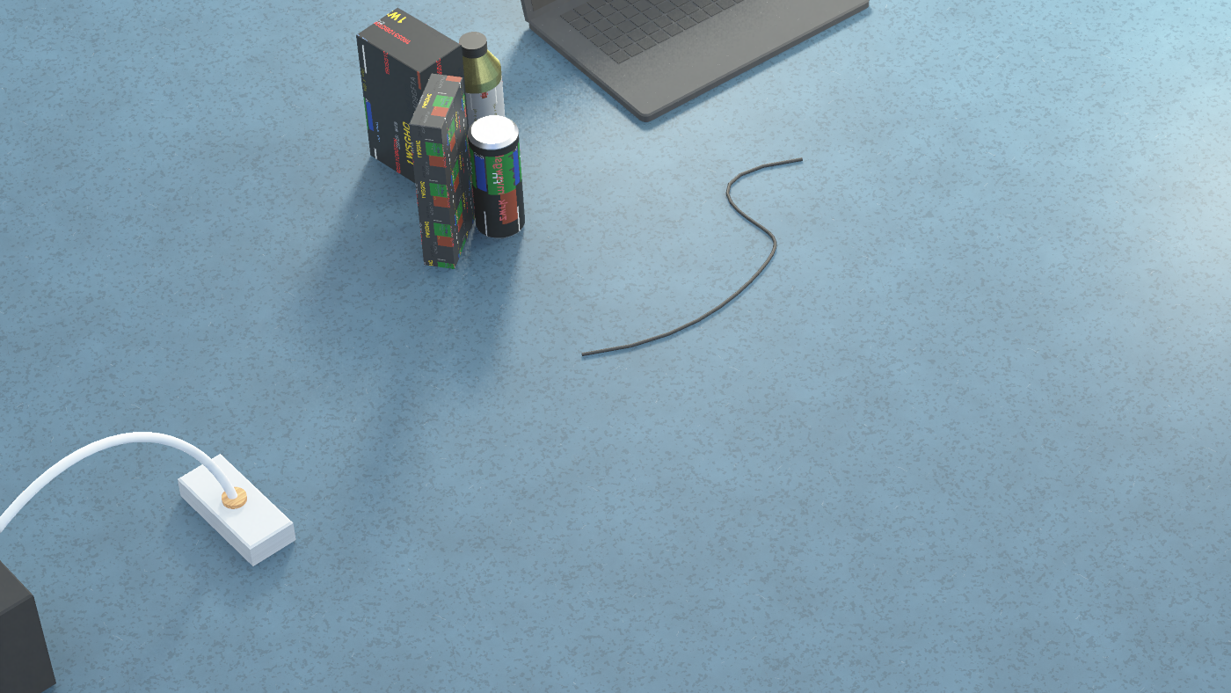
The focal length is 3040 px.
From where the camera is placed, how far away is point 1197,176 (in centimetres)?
327.0

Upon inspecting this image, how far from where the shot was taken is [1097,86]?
11.091ft

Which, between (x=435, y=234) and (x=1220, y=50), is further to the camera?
(x=1220, y=50)

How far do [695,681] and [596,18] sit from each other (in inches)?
37.99

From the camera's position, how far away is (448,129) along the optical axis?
3.098 metres

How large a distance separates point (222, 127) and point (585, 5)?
44.3 centimetres

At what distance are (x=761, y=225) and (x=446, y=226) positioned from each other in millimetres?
338

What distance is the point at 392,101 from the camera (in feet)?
10.633

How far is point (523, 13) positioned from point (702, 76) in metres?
0.232

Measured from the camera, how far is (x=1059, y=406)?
9.954 feet

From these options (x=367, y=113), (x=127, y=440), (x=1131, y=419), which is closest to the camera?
(x=127, y=440)

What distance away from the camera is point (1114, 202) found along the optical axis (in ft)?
10.644

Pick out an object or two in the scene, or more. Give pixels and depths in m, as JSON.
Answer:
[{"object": "can", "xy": [496, 177], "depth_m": 3.169}]

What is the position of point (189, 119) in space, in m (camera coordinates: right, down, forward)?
(-0.476, -0.254, 3.393)

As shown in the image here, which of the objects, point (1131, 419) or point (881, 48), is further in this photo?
point (881, 48)

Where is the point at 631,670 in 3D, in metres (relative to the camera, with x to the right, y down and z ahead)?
(0.015, 0.300, 2.813)

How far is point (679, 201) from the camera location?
3.269m

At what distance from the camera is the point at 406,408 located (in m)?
3.063
